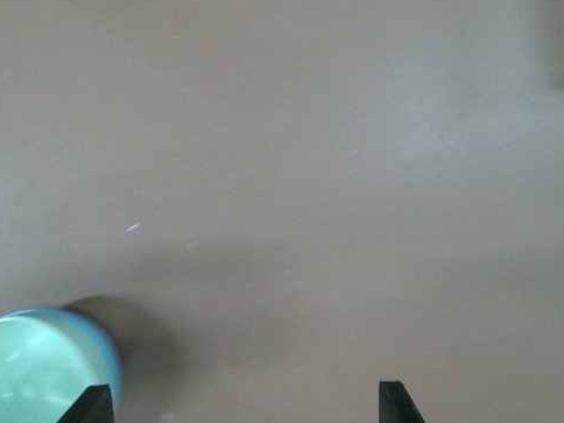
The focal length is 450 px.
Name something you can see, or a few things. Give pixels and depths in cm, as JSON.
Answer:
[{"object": "green bowl", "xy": [19, 382], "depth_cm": 39.2}, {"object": "blue bowl", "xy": [112, 351], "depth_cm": 40.4}]

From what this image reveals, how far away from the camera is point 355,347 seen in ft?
1.368

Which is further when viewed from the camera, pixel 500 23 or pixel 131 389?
pixel 131 389

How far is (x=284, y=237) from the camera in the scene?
0.413m

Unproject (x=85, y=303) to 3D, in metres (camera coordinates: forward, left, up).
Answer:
(0.418, 0.185, -0.087)

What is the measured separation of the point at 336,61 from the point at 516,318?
0.286 metres

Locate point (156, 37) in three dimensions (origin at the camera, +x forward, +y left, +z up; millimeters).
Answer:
(405, 112, 155)

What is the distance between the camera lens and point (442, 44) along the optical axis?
39.9 centimetres

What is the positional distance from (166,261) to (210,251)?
0.140ft

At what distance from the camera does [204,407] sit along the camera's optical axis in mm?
424

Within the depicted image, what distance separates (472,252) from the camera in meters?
0.409

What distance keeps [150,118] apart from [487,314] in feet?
1.167

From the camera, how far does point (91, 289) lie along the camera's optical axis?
0.417 metres

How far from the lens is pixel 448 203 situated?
40.7cm

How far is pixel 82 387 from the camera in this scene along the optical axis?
399 mm

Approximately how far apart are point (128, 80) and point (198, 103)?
0.218 ft
